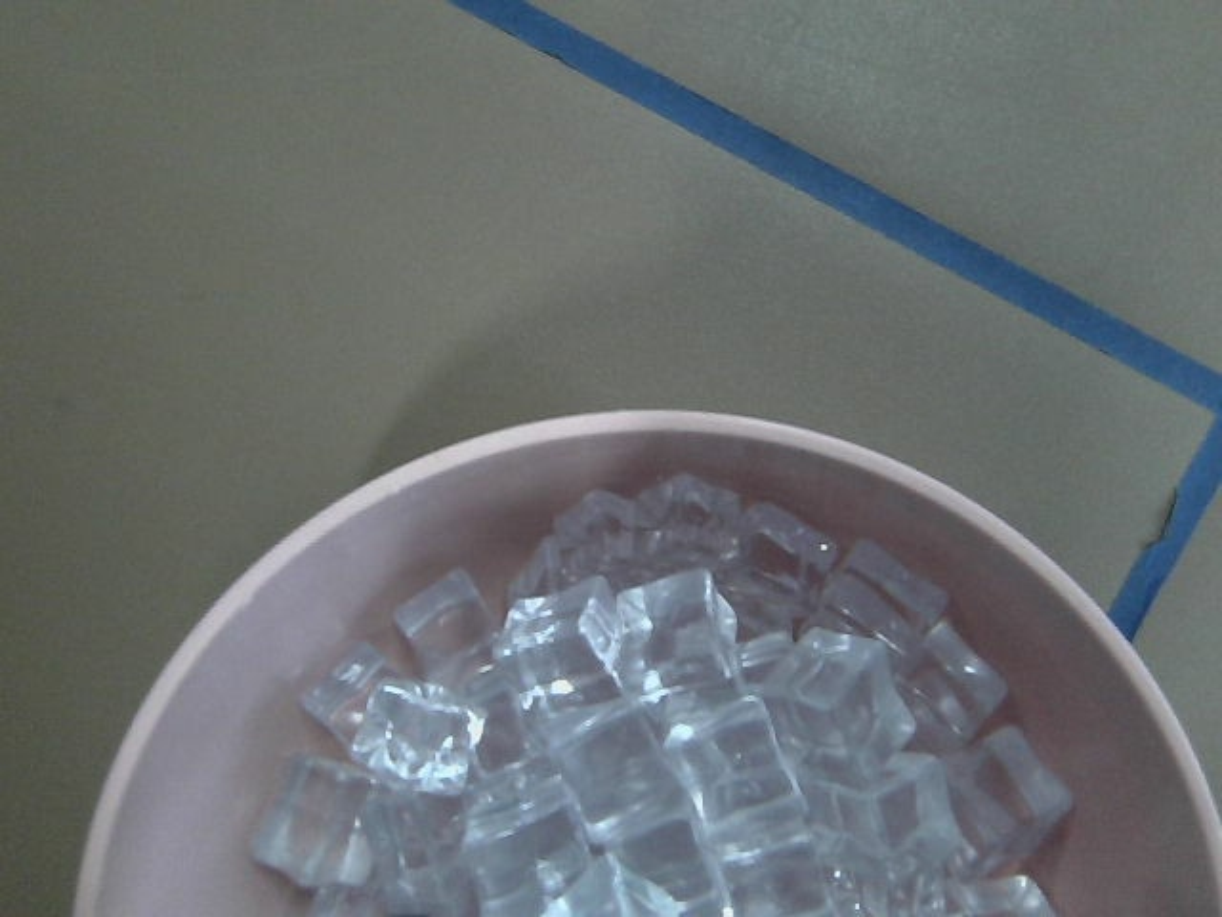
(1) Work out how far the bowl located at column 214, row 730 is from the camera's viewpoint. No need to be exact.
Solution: 17 cm
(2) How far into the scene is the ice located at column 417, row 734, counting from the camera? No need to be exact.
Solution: 19 cm
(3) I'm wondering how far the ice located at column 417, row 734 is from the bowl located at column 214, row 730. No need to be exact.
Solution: 4 cm
